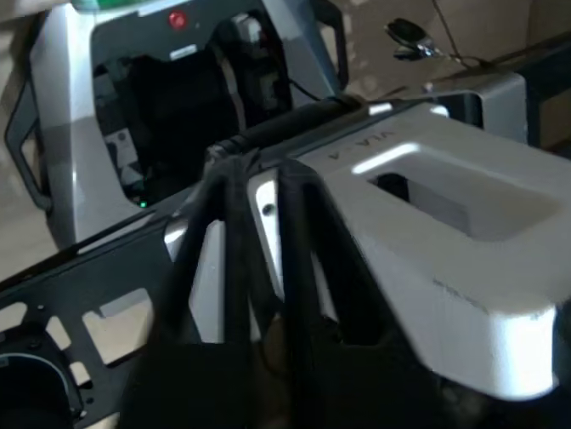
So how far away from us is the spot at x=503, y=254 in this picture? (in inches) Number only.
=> 12.9
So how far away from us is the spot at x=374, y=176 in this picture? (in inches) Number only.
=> 17.0
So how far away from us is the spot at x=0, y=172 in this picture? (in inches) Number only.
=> 38.1
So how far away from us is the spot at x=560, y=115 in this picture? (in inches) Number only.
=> 22.7
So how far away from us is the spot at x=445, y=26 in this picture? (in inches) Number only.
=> 49.5
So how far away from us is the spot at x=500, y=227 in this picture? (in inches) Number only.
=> 14.5
